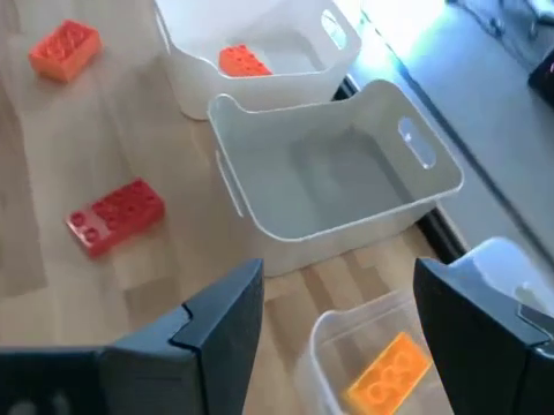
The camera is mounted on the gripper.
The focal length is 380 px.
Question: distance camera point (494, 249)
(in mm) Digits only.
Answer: 284

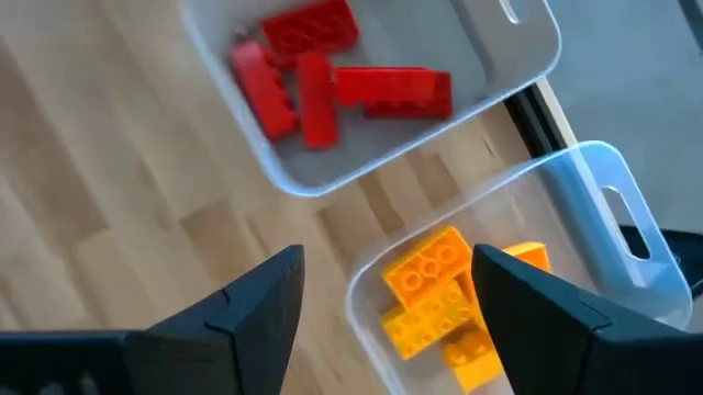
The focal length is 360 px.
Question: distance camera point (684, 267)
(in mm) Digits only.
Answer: 279

